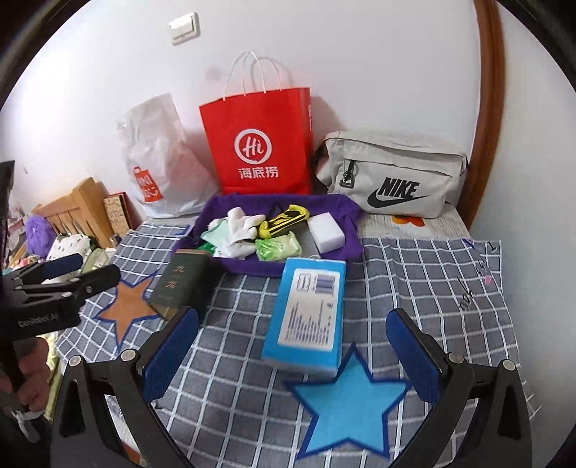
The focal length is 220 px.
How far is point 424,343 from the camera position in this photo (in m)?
0.073

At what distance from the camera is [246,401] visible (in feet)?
0.758

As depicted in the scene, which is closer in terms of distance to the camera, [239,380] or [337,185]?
[239,380]

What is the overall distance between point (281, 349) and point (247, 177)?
15.78 inches

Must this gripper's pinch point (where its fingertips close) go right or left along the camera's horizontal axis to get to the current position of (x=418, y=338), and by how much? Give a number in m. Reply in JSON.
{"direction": "right", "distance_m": 0.053}

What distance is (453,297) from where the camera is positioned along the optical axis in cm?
30.1

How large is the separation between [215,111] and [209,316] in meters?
0.414

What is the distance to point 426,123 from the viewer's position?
0.437m

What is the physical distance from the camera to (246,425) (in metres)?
0.207

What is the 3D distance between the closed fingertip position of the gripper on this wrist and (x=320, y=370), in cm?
15.4

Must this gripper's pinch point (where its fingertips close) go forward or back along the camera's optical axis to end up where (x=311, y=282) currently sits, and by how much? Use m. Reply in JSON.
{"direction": "forward", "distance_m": 0.166}

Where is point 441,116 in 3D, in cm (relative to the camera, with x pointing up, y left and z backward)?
(33.7, -39.1, -41.1)

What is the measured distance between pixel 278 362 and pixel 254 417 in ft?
0.289

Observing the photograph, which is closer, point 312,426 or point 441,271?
point 312,426

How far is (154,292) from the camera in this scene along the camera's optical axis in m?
0.298

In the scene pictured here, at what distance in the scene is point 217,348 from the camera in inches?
11.42

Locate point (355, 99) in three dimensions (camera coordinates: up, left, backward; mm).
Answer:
(354, -154, -439)

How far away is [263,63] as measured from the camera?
0.401 metres

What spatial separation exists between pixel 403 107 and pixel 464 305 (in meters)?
0.471

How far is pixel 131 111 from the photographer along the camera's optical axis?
0.316 meters

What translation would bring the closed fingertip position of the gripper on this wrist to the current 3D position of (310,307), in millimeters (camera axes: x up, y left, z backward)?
(-42, -21, -140)

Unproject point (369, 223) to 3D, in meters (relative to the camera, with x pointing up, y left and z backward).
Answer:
(0.049, -0.170, -0.469)

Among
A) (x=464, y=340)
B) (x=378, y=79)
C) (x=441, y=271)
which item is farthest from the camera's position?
(x=378, y=79)

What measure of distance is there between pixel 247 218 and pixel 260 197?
0.093 m

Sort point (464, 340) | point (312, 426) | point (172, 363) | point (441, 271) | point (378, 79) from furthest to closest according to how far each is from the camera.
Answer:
point (378, 79), point (441, 271), point (464, 340), point (312, 426), point (172, 363)

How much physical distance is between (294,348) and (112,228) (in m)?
1.036

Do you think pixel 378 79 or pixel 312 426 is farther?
pixel 378 79
